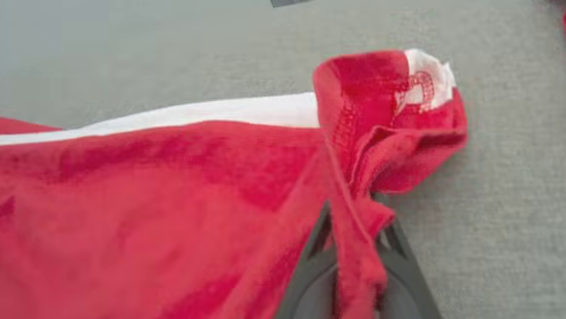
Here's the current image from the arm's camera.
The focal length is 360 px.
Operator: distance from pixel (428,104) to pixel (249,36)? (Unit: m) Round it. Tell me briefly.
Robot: distance from pixel (428,104) to pixel (249,36) is roughly 0.19 metres
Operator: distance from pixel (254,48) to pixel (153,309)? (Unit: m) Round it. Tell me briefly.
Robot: distance from pixel (254,48) to pixel (153,309) is roughly 0.20 metres
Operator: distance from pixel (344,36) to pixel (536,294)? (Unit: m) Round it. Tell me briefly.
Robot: distance from pixel (344,36) to pixel (536,294) is roughly 0.20 metres
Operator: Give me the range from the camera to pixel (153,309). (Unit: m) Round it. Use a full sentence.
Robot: From the viewpoint of this photo, pixel (153,309) is 0.14 metres away.
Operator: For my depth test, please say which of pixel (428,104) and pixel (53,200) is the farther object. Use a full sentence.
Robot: Looking at pixel (428,104) and pixel (53,200), the one further back is pixel (53,200).
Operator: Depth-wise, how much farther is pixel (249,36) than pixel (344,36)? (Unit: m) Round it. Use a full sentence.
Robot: Along the optical axis, pixel (249,36) lies beyond pixel (344,36) by 0.05 metres.
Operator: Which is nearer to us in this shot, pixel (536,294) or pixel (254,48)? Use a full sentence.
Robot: When pixel (536,294) and pixel (254,48) are compared by distance to the camera, the closer is pixel (536,294).
